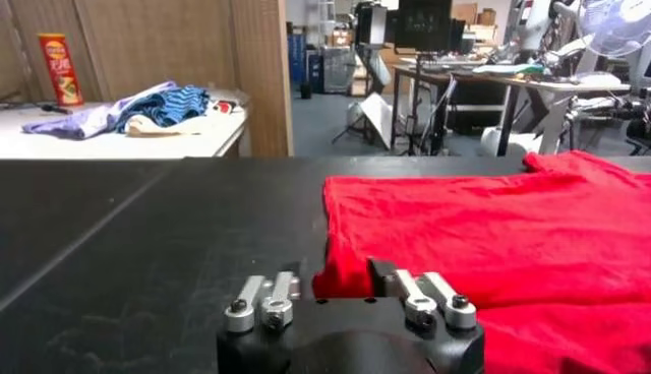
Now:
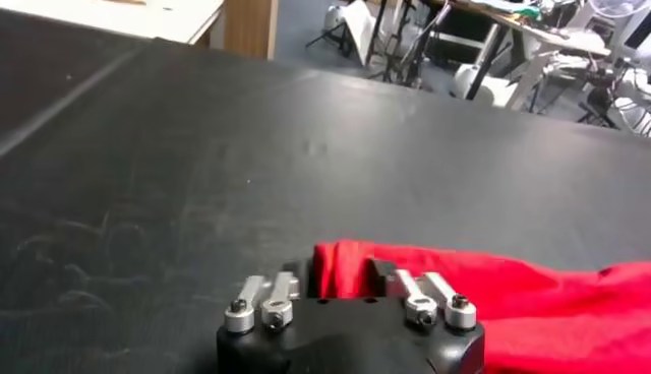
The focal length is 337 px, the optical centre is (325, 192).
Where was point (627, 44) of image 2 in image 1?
[646, 75]
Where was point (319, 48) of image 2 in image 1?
[345, 141]
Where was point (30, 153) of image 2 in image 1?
[72, 264]
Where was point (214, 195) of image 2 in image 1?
[221, 278]
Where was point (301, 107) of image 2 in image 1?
[307, 190]
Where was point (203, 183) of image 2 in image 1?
[213, 268]
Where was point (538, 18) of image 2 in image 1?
[545, 73]
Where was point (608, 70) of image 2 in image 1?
[635, 102]
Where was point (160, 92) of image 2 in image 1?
[183, 199]
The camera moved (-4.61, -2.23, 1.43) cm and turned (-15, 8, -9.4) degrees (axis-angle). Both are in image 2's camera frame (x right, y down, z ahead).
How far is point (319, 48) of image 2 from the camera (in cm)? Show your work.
Same point in image 1: (345, 141)
Lens distortion: small
Without the rotation = (345, 141) rotated by (15, -8, 9.4) degrees = (314, 45)
Disparity in x = 314 − 319 = -5 px, too small to triangulate
Depth by eye ≈ 311.4 cm
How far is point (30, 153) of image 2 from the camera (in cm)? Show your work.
Same point in image 1: (72, 264)
Lens distortion: small
Without the rotation = (72, 264) rotated by (15, -8, 9.4) degrees = (-11, 127)
Disparity in x = -11 − 30 = -41 px
Pixels from centre = -11 − 325 = -336 px
Depth = (focal length × move right − pixels from centre × move ahead) / disparity = (337 × (-4.61) − (-336) × 1.43) / (-41) = (-1553.57 − (-480.48)) / (-41) = -1073.09 / (-41) = 26.2 cm
